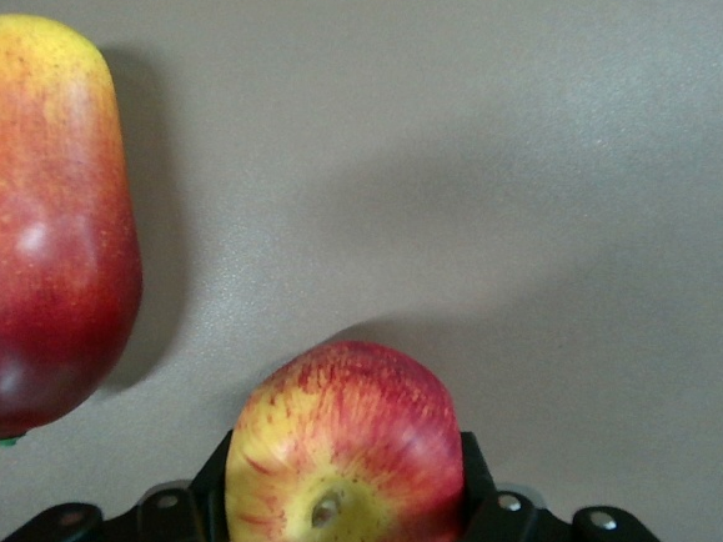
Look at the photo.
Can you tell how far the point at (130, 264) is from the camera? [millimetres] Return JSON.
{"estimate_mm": 151}
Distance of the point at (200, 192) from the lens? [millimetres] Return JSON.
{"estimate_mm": 177}
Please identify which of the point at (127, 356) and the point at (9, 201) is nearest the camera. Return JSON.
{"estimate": "point at (9, 201)"}
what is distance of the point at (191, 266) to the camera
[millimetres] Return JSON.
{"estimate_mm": 178}
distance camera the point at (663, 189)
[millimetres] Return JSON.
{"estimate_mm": 173}
